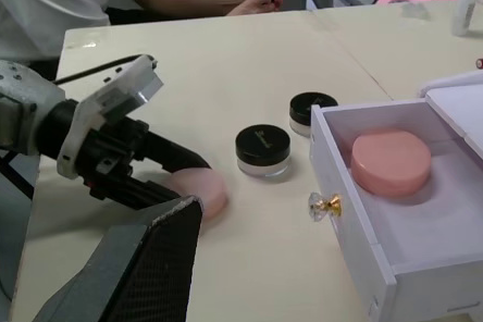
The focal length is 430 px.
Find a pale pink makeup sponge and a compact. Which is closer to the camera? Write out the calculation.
Pale pink makeup sponge: at (392, 161), depth ~ 29.0 cm
Compact: at (261, 145), depth ~ 41.9 cm
Compare the depths: 29.0 < 41.9
Closer: pale pink makeup sponge
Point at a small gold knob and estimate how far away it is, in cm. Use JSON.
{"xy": [320, 206], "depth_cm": 25.7}
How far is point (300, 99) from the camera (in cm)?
49.0
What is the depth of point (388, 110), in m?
0.307
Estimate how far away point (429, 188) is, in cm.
29.6
